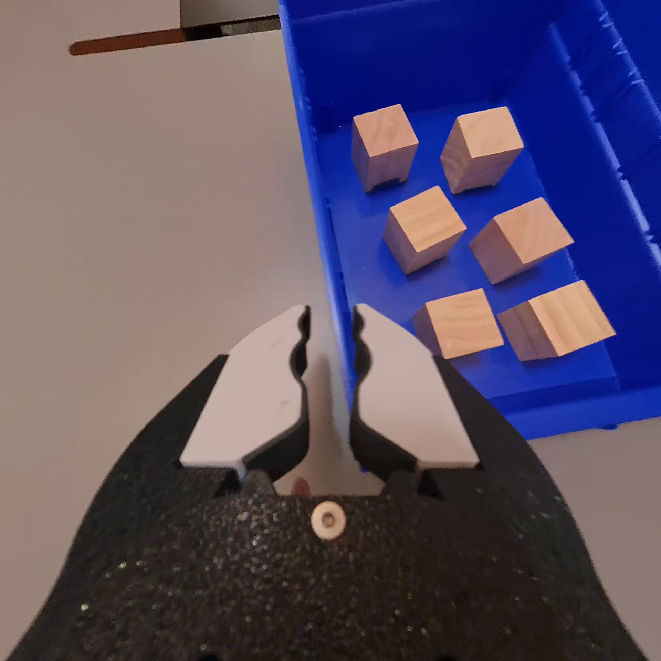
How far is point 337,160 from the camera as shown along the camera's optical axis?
25.0 centimetres

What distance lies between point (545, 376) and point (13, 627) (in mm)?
403

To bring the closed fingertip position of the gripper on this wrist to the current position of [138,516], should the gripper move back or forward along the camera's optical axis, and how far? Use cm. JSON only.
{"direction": "back", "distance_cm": 9.0}

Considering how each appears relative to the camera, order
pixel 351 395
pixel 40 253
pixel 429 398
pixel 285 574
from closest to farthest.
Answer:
pixel 285 574, pixel 429 398, pixel 351 395, pixel 40 253

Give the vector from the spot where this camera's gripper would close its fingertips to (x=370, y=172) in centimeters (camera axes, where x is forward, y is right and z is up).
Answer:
(7.7, 3.2, 11.4)

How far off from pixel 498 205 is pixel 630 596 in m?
0.286

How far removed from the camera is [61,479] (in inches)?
7.95

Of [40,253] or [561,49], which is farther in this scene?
[40,253]

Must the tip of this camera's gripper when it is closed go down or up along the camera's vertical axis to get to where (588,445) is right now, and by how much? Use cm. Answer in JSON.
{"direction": "down", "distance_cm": 9.2}

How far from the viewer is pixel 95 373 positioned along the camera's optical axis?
8.57 inches

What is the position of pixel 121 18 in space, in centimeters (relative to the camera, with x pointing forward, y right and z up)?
(29.8, -22.4, 33.5)

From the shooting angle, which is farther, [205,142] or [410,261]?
[205,142]

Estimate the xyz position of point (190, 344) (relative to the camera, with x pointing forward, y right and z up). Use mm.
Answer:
(221, -112, -11)

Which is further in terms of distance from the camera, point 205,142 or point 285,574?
point 205,142

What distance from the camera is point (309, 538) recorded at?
47 mm

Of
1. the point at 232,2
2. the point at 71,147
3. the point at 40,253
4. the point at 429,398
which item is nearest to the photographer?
the point at 429,398

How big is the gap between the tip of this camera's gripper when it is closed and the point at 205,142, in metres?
0.235

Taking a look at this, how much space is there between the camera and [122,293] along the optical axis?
0.231 meters

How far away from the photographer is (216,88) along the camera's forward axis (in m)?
0.274

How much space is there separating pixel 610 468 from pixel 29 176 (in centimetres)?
53.6

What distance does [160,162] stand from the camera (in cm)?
25.7

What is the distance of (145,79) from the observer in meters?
0.278

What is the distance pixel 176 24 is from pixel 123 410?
0.394 m

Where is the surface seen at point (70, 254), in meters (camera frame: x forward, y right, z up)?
(0.239, -0.224, 0.066)

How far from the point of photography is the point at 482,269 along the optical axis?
0.225m

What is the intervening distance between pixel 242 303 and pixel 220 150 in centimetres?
15.2

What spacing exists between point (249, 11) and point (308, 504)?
0.448 metres
